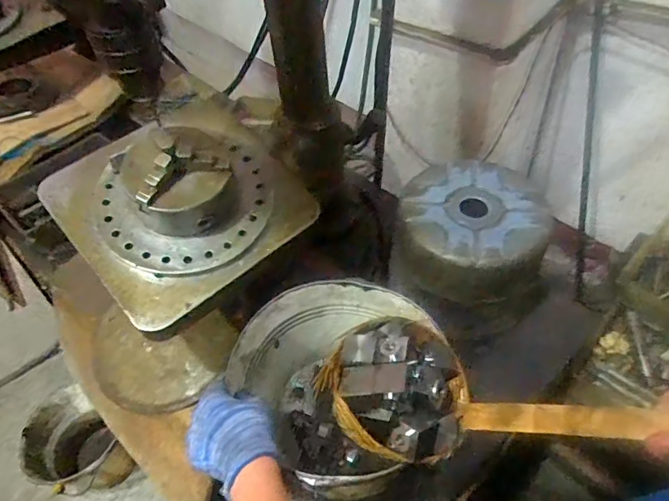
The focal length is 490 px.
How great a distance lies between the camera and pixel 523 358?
0.97 m

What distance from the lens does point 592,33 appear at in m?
1.07

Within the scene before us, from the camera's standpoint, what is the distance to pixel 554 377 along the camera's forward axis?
95.0cm

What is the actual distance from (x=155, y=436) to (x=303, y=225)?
40.0cm

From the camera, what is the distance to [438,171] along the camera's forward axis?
2.542 ft

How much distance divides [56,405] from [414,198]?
1.09 metres

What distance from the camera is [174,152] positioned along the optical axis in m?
0.54

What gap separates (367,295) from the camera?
602 millimetres

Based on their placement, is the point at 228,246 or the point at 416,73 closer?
the point at 228,246

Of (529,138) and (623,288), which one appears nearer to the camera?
(623,288)

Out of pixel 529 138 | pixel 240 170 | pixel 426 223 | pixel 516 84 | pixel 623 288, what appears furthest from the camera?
pixel 529 138

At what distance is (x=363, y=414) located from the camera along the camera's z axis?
0.44 meters

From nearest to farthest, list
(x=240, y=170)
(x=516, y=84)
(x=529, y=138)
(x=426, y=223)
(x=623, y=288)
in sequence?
(x=240, y=170) → (x=426, y=223) → (x=623, y=288) → (x=516, y=84) → (x=529, y=138)

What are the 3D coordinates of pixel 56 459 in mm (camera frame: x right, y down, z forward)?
(-679, 512, 1202)

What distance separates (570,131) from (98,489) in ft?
5.13

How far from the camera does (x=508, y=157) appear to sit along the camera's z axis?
134.9 centimetres

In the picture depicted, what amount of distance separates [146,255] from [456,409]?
0.38 meters

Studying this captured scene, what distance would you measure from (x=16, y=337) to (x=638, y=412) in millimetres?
1868

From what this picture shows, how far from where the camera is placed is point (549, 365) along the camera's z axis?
95.7 centimetres

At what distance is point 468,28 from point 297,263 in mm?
665

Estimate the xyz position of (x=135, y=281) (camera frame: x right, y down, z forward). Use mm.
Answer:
(-226, 36, 558)

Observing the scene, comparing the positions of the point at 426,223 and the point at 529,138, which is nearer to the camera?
the point at 426,223

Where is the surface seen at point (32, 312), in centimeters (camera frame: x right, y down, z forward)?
(-73.4, 15.1, 119.2)
